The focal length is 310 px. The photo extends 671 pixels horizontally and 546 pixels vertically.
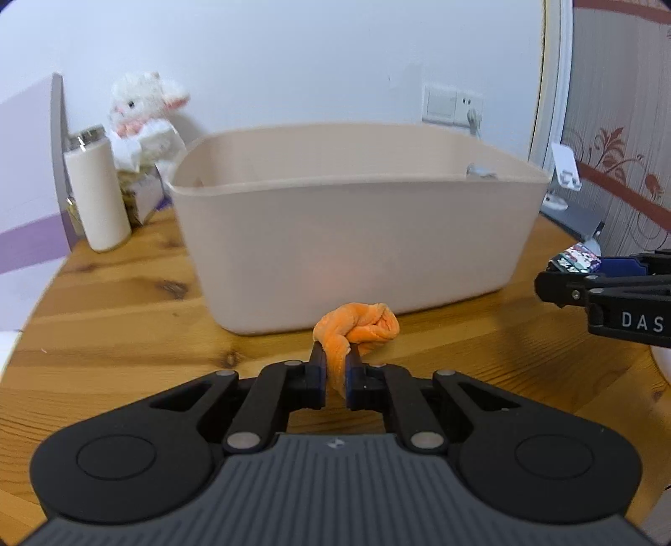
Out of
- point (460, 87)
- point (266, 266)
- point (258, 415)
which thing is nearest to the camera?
point (258, 415)

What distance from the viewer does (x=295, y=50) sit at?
48.9 cm

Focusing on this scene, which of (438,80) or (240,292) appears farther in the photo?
(438,80)

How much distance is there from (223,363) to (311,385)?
0.131 metres

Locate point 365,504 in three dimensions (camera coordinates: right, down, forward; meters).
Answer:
(0.005, 0.039, 0.042)

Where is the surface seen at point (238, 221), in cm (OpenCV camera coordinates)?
(-5.1, -2.7, 15.7)

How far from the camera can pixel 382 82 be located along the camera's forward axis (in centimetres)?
56.9

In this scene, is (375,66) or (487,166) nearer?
(487,166)

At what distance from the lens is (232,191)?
5.71 inches

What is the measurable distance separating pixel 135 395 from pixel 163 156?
406 mm

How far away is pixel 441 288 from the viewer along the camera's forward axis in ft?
0.733

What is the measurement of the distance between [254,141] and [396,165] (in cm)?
17.1

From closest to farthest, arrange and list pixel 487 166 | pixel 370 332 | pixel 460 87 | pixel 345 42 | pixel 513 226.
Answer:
pixel 370 332, pixel 513 226, pixel 487 166, pixel 345 42, pixel 460 87

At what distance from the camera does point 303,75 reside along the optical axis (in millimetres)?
525

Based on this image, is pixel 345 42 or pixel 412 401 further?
pixel 345 42

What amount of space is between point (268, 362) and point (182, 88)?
1.554 feet

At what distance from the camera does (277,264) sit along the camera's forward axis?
17.9 cm

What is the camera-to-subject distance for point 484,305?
259mm

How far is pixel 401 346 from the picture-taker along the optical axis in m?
0.222

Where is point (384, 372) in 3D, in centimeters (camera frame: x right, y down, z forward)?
(1.6, 3.3, 9.9)

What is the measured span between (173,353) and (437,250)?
20.1cm

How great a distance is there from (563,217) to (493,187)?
559mm

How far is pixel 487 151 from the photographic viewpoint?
0.962 feet
